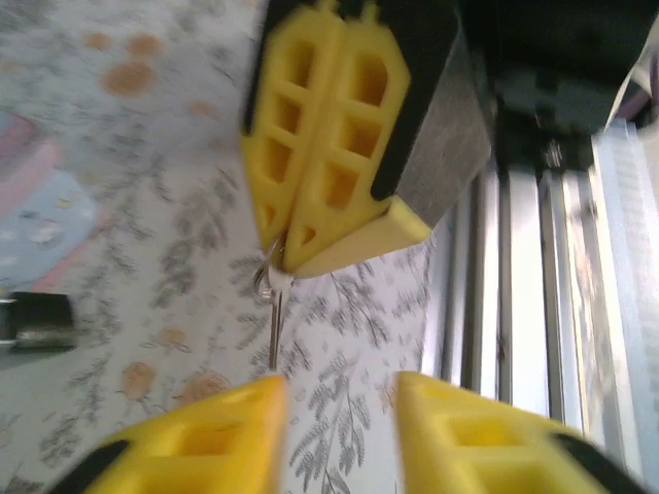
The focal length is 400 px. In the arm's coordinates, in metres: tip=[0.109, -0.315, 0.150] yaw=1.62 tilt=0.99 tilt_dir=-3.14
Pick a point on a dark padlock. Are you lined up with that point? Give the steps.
Dark padlock: pixel (37, 321)
Going straight down, the gripper lands at: (323, 442)
Error right in the picture ≈ -0.147 m
Error up in the picture ≈ 0.053 m
Picture right, in the arm's axes = (cos(yaw), sin(yaw)) = (cos(1.62), sin(1.62)) = (-0.049, 0.999)
Picture up, in the arm's axes = (-sin(yaw), cos(yaw)) = (-0.999, -0.049)
Move = error right * picture right + error up * picture up = -0.147 * (-0.049, 0.999) + 0.053 * (-0.999, -0.049) = (-0.046, -0.149) m
New position = tip + move = (0.109, -0.315) + (-0.046, -0.149) = (0.063, -0.464) m
Distance to move = sqrt((-0.046)^2 + (-0.149)^2) = 0.156 m
Lined up (within 0.02 m)? 0.156 >= 0.02, so no
